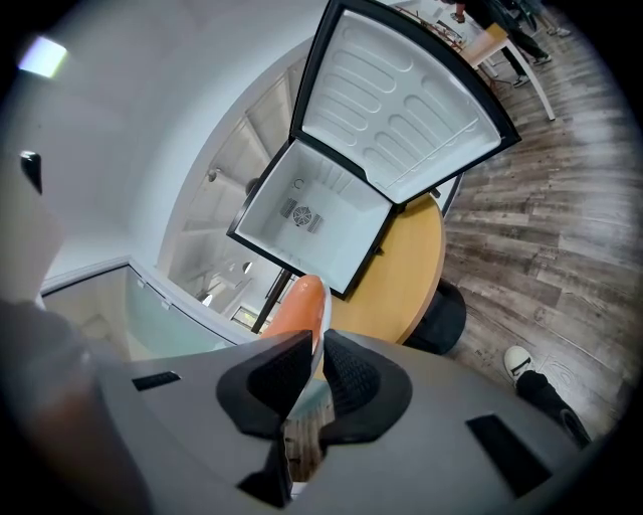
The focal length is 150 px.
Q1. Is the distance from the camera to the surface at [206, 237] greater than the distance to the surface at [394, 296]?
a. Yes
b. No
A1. a.

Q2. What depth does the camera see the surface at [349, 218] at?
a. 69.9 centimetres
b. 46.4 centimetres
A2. a.

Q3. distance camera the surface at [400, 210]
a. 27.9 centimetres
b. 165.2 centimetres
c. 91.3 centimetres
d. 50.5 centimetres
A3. d.

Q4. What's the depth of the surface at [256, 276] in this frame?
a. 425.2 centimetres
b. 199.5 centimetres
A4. a.

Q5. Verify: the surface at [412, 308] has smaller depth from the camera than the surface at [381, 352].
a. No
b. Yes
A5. a.

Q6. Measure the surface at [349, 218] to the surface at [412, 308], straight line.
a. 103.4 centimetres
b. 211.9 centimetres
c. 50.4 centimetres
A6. c.

